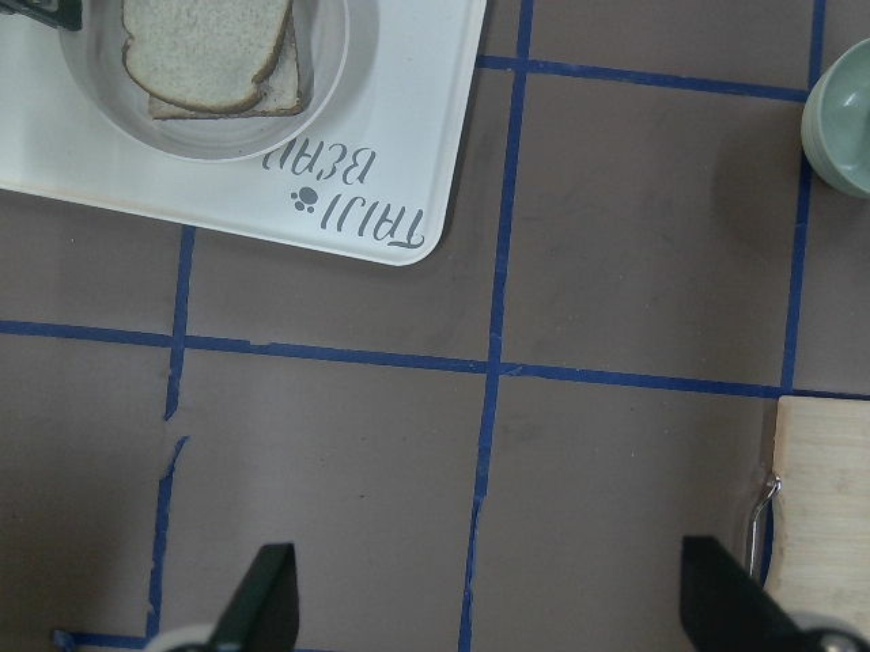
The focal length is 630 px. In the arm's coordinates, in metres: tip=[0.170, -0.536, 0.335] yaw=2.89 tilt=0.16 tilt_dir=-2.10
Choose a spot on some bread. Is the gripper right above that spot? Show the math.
Bread: pixel (200, 55)
Spot straight below the gripper: (436, 419)
Error right in the picture ≈ -0.163 m
Error up in the picture ≈ 0.267 m
Picture right, in the arm's axes = (cos(yaw), sin(yaw)) = (cos(2.89), sin(2.89)) = (-0.969, 0.249)
Picture up, in the arm's axes = (-sin(yaw), cos(yaw)) = (-0.249, -0.969)
Move = error right × picture right + error up × picture up = -0.163 × (-0.969, 0.249) + 0.267 × (-0.249, -0.969) = (0.091, -0.299) m
New position = tip + move = (0.170, -0.536) + (0.091, -0.299) = (0.261, -0.835) m
Length of the move = √(0.091² + (-0.299)²) = 0.313 m
Lined up (within 0.02 m)? 0.313 ≥ 0.02, so no
